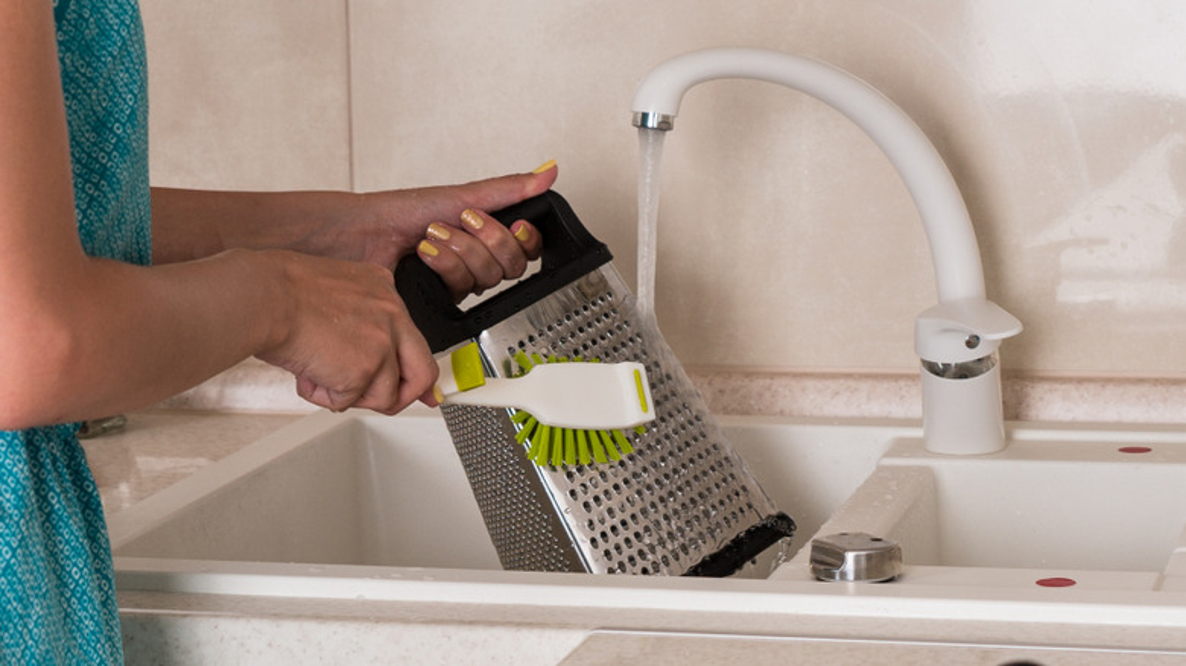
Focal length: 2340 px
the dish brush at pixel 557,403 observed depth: 1.4 m
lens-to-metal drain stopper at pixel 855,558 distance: 1.2 m
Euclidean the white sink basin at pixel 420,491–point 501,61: 0.3 m
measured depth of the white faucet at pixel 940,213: 1.5 m
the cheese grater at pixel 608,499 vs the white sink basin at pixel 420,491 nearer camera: the cheese grater
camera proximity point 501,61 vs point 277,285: point 277,285
